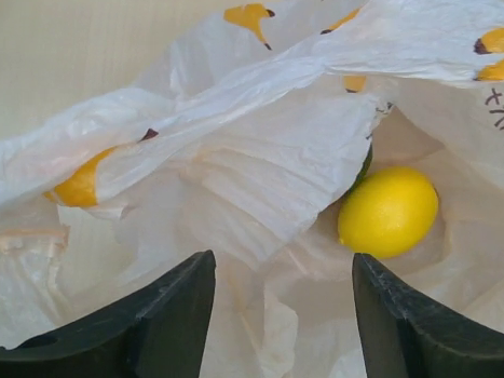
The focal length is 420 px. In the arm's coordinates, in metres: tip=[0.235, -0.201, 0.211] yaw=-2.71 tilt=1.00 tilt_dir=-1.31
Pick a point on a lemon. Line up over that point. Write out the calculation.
Lemon: pixel (389, 210)
Where the gripper would land: (230, 258)
Error right in the image: about 0.109 m
Error up in the image: about 0.034 m
Image right, in the arm's axes = (cos(yaw), sin(yaw)) = (cos(-2.71), sin(-2.71)) = (-0.908, -0.418)
Image up, in the arm's axes = (-sin(yaw), cos(yaw)) = (0.418, -0.908)
Move = error right * image right + error up * image up = 0.109 * (-0.908, -0.418) + 0.034 * (0.418, -0.908) = (-0.085, -0.076) m
Goal = tip + move = (0.235, -0.201) + (-0.085, -0.076) = (0.150, -0.277) m
Length of the move = sqrt((-0.085)^2 + (-0.076)^2) = 0.114 m
Lined up before moving (within 0.02 m)? 0.114 >= 0.02, so no
